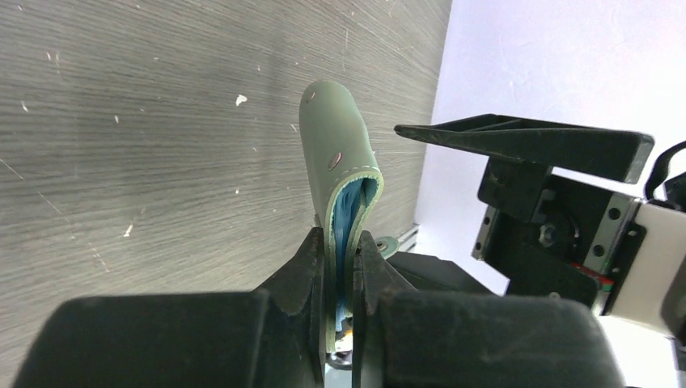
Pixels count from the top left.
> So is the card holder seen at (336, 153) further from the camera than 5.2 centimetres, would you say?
Yes.
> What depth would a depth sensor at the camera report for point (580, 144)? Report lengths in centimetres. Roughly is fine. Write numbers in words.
Seventeen centimetres.
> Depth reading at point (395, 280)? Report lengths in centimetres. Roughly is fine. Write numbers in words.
Nine centimetres.
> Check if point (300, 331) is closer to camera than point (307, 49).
Yes.
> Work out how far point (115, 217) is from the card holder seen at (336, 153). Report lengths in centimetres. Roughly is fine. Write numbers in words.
Twelve centimetres.
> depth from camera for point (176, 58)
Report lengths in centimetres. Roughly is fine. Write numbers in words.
Eighteen centimetres.
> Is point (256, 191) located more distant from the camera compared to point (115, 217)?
Yes.
